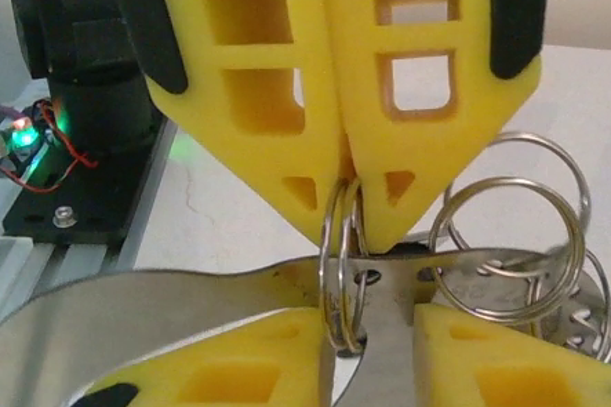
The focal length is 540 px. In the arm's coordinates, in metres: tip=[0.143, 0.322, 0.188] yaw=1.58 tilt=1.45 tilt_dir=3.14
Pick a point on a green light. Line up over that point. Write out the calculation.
Green light: at (25, 137)
Going straight down, the gripper lands at: (374, 327)
Error right in the image: about -0.214 m
Error up in the image: about 0.237 m
Image right, in the arm's axes = (cos(yaw), sin(yaw)) = (cos(1.58), sin(1.58)) = (-0.009, 1.000)
Image up, in the arm's axes = (-sin(yaw), cos(yaw)) = (-1.000, -0.009)
Move = error right * image right + error up * image up = -0.214 * (-0.009, 1.000) + 0.237 * (-1.000, -0.009) = (-0.235, -0.216) m
Goal = tip + move = (0.143, 0.322) + (-0.235, -0.216) = (-0.092, 0.106) m
Length of the move = sqrt((-0.235)^2 + (-0.216)^2) = 0.319 m
Lined up already (within 0.02 m)? 0.319 >= 0.02, so no
